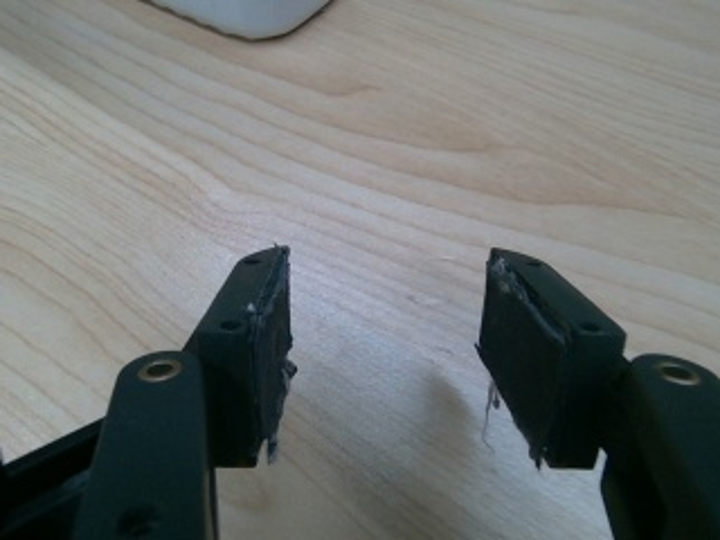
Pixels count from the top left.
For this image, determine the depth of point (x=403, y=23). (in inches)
7.9 inches
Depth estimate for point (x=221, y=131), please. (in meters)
0.162 meters
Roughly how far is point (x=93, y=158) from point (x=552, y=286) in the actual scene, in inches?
5.5 inches
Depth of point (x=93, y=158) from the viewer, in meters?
0.152 meters
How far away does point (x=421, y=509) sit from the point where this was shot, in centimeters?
10.5 centimeters
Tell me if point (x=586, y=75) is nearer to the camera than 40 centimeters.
yes
